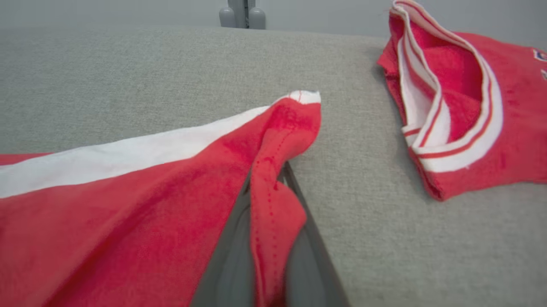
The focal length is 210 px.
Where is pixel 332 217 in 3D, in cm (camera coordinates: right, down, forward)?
(3.8, 4.3, 13.2)

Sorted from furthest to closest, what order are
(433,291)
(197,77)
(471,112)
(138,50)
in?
(138,50)
(197,77)
(471,112)
(433,291)

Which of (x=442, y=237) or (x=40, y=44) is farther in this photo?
(x=40, y=44)

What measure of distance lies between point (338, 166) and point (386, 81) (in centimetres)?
10.6

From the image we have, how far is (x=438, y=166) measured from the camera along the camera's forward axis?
12.8 cm

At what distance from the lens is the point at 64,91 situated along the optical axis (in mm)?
186

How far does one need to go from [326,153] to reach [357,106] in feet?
0.189

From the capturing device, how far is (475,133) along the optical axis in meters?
0.137

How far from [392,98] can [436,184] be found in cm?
9.1

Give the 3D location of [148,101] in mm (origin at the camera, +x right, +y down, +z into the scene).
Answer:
(-105, -42, 179)

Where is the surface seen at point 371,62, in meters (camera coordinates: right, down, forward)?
(0.104, -0.093, 0.217)

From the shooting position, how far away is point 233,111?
173 mm

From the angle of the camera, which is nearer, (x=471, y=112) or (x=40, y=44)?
(x=471, y=112)

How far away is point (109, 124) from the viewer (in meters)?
0.165

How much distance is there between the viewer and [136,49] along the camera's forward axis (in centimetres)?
22.3

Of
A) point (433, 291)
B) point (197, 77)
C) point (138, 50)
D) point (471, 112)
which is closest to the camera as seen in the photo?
point (433, 291)

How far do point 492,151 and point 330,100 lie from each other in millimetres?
118

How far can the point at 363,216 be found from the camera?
0.133m

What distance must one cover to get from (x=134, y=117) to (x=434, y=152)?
0.723ft

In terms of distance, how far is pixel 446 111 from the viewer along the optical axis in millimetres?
143

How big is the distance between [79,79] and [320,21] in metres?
0.475

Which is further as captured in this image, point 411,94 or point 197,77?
point 197,77

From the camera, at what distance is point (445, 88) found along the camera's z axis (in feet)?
0.527
